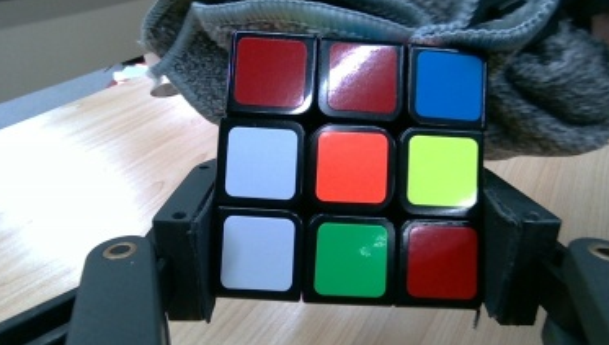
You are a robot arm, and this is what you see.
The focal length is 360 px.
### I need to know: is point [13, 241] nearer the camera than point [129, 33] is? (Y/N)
Y

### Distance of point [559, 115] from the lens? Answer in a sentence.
Point [559, 115] sits about 117 mm away.

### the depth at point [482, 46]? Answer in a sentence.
The depth is 91 mm.

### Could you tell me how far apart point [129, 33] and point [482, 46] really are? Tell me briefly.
About 1818 mm, straight-line.

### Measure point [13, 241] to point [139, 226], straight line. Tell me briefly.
Around 91 mm.

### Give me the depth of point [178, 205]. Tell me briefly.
Somewhere near 79 mm.

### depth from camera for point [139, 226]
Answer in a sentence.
It's 260 mm away.

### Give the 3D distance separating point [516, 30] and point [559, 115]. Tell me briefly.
Close to 36 mm.

